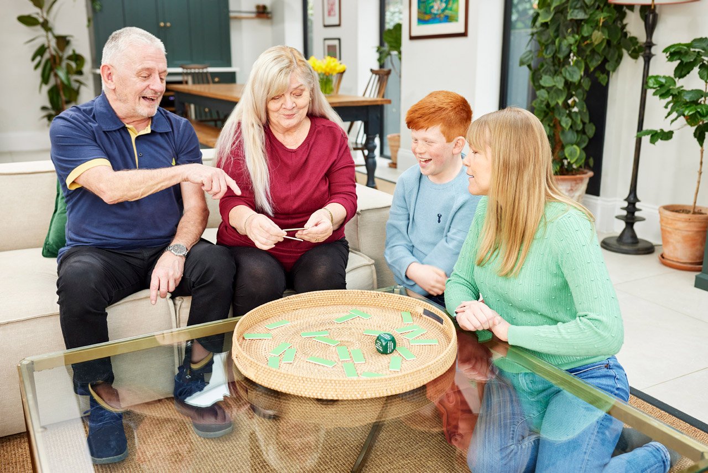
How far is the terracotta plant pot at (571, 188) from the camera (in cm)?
374.6
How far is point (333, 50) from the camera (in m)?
7.156
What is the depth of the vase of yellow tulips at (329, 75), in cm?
469.5
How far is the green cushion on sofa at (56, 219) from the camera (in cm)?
206.1
